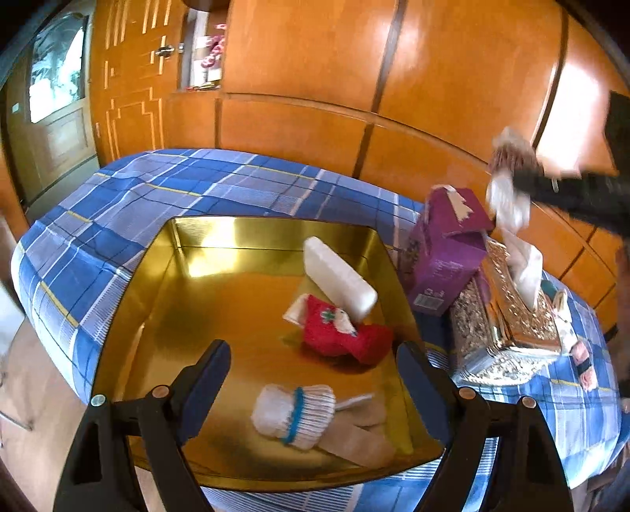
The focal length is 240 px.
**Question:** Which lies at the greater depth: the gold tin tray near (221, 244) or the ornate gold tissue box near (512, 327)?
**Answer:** I think the gold tin tray.

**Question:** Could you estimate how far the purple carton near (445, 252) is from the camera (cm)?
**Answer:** 21.2 centimetres or so.

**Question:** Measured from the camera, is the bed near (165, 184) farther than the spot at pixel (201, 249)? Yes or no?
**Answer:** yes

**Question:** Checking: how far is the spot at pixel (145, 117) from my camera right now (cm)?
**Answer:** 86.0 centimetres, roughly.

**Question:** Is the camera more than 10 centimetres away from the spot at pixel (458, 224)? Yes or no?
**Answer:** yes

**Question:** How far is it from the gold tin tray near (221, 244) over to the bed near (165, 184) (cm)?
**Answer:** Around 25.8 centimetres, point to point.

